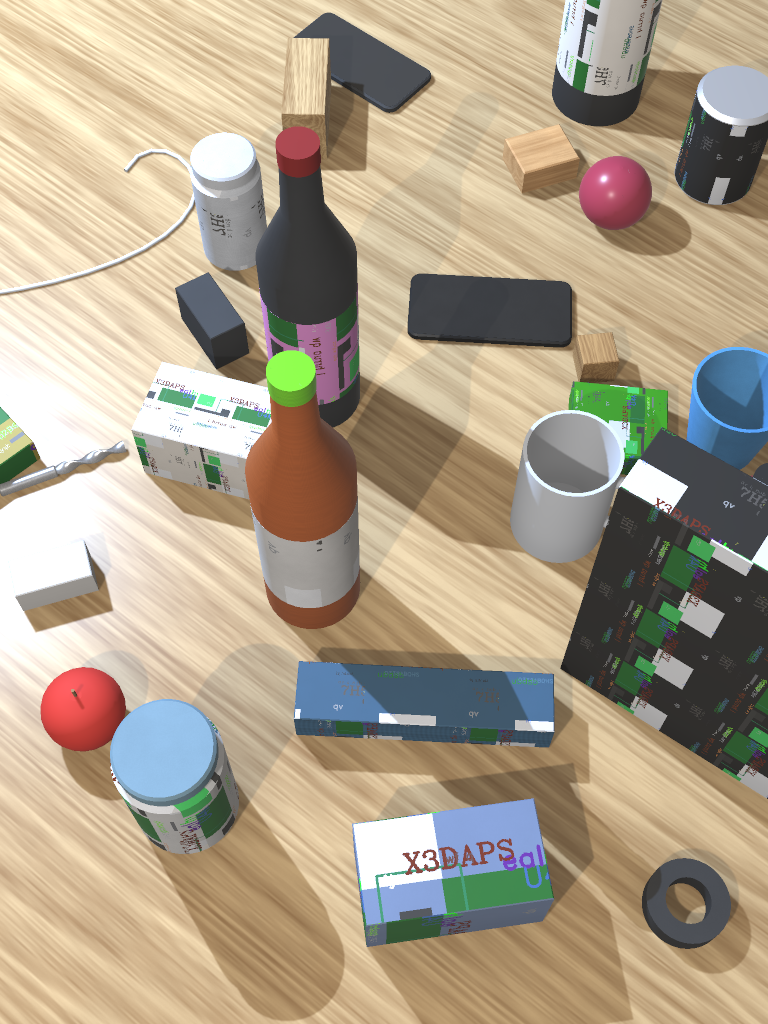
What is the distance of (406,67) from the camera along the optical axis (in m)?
1.318

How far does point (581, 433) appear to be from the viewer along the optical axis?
1.020 metres

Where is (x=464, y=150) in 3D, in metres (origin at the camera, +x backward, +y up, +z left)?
(-1.275, 0.354, -0.079)

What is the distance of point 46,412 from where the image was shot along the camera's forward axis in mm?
1128

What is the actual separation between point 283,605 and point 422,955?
0.277 m

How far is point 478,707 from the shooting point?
37.81 inches

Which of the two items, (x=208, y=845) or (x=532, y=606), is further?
(x=532, y=606)

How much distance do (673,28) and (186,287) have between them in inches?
23.92

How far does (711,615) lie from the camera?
81.2 centimetres

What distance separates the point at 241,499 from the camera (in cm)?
108.7

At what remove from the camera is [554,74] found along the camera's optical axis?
129.5cm

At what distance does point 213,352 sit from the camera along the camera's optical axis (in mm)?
1126

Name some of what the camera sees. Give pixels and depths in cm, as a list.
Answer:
- phone (368, 64): 132.0 cm

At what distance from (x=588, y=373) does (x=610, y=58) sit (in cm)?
31.7

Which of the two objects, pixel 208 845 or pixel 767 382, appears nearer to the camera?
pixel 208 845

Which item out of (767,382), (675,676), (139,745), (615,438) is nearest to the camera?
(139,745)

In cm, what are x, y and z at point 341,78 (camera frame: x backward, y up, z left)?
(-131.1, 43.6, 4.3)

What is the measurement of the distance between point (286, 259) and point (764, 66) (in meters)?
0.662
